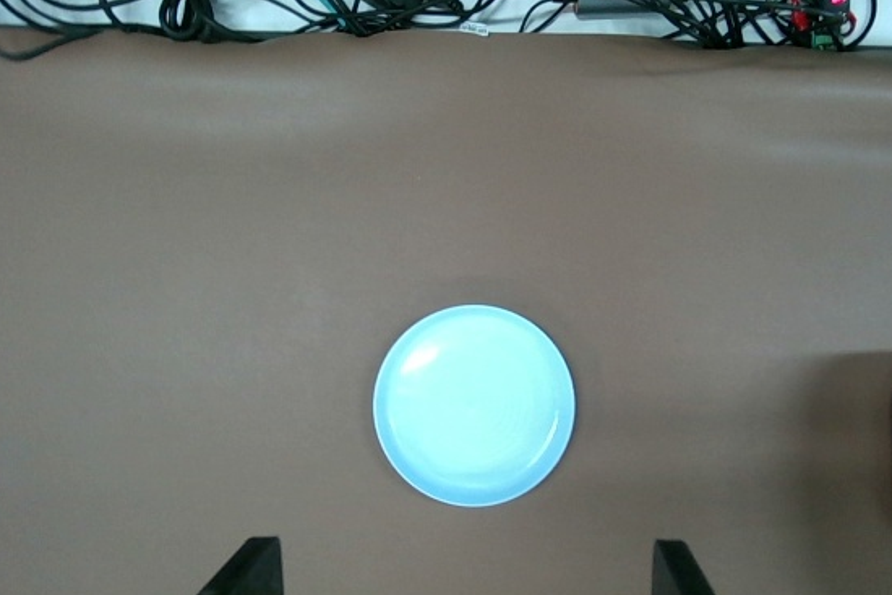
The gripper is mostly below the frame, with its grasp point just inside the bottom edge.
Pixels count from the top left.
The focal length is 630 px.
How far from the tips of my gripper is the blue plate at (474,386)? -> 43.2 centimetres
